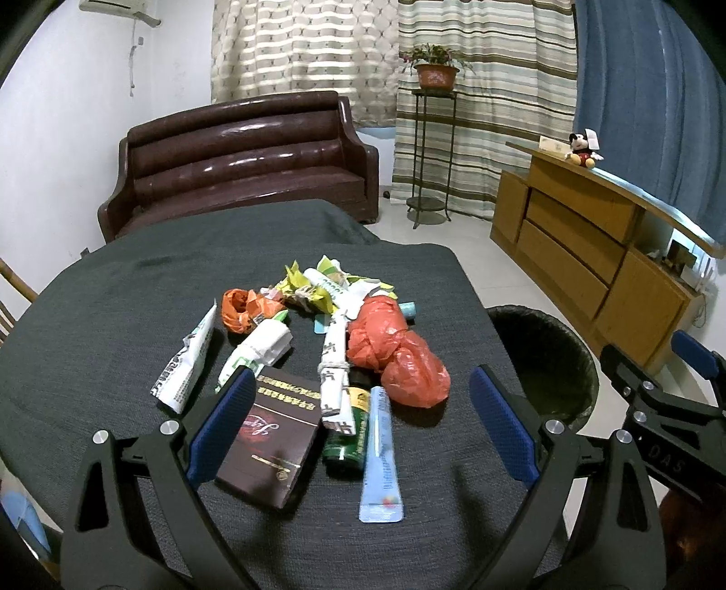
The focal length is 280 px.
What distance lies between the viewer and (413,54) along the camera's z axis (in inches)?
48.58

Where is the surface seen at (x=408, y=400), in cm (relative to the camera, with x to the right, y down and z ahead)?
(2.6, 6.3, 15.7)

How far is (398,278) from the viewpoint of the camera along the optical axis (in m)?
0.30

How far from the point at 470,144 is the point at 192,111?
2.06 m

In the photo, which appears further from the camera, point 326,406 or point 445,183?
point 445,183

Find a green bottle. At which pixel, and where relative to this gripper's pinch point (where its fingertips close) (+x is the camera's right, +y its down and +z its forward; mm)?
(346, 440), offset (-9, 46, 7)

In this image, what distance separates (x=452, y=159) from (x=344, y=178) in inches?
32.19

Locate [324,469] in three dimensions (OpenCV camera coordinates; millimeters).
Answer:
(-23, 103, 140)

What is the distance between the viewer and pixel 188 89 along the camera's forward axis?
1.54 meters

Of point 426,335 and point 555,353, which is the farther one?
point 555,353

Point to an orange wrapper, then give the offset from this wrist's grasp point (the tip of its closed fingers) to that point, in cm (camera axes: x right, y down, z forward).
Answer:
[241, 309], offset (-10.6, -2.1, 9.5)

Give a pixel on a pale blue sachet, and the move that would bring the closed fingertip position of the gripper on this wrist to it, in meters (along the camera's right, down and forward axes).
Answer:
(381, 468), offset (0.010, 0.061, 0.001)

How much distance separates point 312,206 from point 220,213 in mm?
201

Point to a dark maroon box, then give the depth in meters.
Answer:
(272, 436), 0.137 meters

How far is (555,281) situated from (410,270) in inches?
47.13

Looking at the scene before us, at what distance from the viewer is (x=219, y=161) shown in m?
1.66

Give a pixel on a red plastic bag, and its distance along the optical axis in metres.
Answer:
(395, 354), 0.171 metres

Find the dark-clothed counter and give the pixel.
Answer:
(114, 318)

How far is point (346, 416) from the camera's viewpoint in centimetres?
14.1

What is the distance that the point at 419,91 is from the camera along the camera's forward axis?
1.41 m

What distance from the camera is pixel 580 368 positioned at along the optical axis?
1.026ft

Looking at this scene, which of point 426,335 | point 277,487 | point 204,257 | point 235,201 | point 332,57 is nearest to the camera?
point 277,487

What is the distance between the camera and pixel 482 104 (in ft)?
4.97
